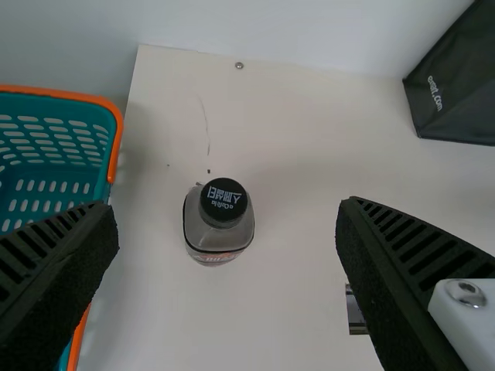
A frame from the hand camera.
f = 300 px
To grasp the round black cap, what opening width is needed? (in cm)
3.7
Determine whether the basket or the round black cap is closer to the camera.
round black cap
